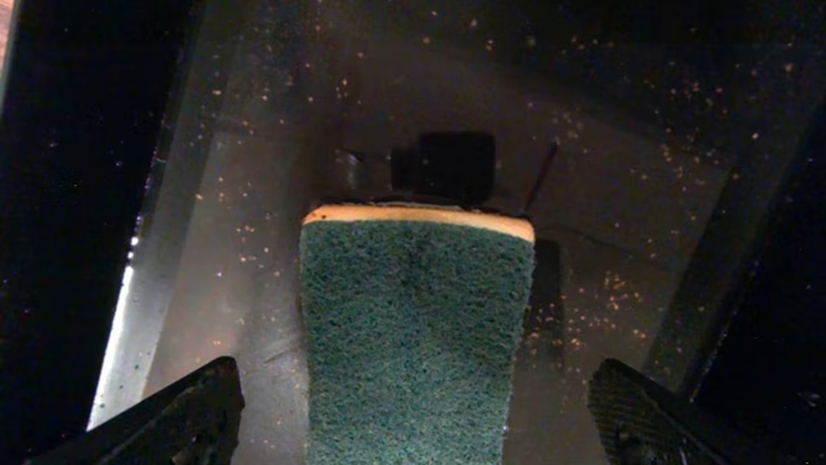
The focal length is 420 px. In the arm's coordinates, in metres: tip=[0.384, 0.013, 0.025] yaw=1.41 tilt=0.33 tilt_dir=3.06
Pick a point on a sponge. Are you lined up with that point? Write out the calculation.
Sponge: pixel (417, 283)
Where the gripper would land: (413, 358)
Gap right in the picture ≈ 0.001 m
Gap up in the picture ≈ 0.020 m
Picture right, in the arm's axes = (cos(yaw), sin(yaw)) = (cos(1.41), sin(1.41)) = (0.160, 0.987)
Picture up, in the arm's axes = (-sin(yaw), cos(yaw)) = (-0.987, 0.160)
Move = gap right × picture right + gap up × picture up = 0.001 × (0.160, 0.987) + 0.020 × (-0.987, 0.160) = (-0.020, 0.004) m
Target = tip + move = (0.384, 0.013) + (-0.020, 0.004) = (0.364, 0.017) m
Length of the move = √((-0.020)² + 0.004²) = 0.02040 m
Lined up (within 0.02 m)? 0.02040 ≥ 0.02, so no
